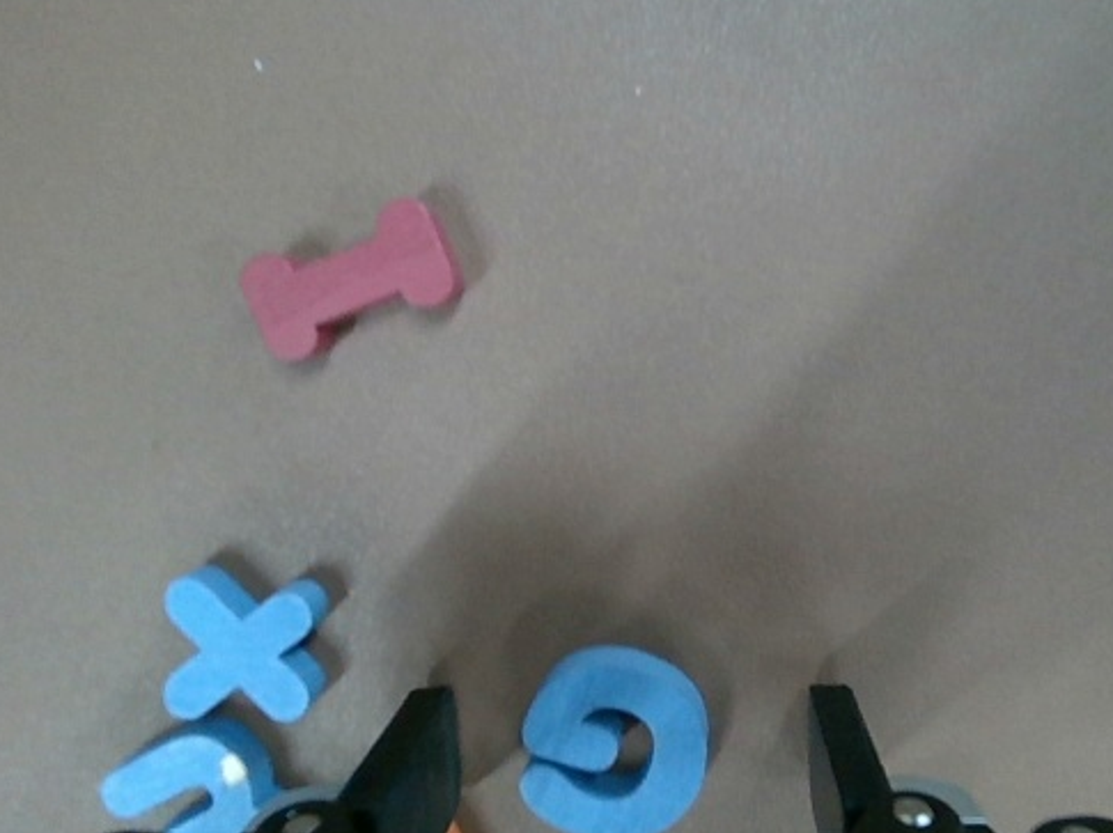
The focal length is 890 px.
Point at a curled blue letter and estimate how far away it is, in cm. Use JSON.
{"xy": [618, 742], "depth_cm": 14.8}
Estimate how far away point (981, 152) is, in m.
0.143
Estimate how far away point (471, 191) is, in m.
0.144
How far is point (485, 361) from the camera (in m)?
0.147
